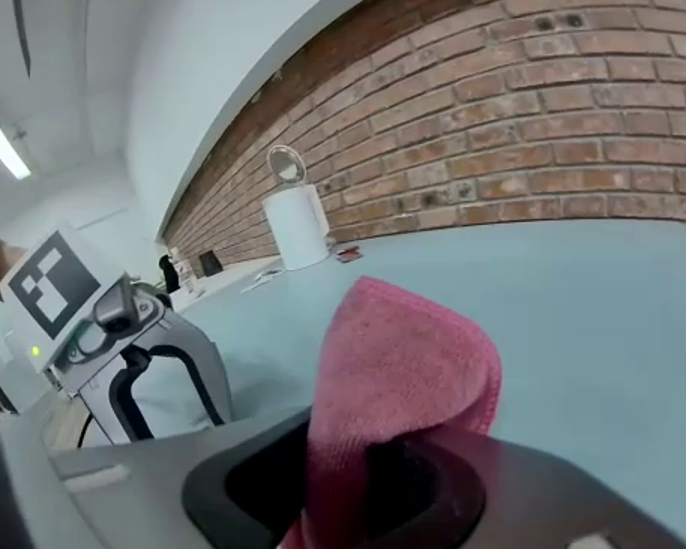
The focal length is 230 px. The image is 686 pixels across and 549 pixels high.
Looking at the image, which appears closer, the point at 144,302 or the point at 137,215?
the point at 144,302

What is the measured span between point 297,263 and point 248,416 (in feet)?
1.633

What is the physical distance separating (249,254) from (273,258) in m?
0.402

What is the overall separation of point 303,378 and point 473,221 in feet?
1.795

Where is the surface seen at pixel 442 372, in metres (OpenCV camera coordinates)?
(0.039, 0.038, 0.080)

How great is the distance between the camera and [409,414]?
0.238ft

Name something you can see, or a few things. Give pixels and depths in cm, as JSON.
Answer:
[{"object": "cloth", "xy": [406, 369], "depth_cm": 8.5}]

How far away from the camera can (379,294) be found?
0.359 ft

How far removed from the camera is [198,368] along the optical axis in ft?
0.495

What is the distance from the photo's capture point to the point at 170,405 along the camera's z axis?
0.211m

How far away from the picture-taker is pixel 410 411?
0.073 metres

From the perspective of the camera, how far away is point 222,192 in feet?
4.097

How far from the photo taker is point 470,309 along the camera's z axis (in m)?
0.227

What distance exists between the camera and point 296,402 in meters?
0.175

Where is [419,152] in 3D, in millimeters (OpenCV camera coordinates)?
(198, -320, 547)

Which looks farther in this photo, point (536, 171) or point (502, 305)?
point (536, 171)

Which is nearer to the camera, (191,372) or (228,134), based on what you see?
(191,372)

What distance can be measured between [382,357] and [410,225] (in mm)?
611
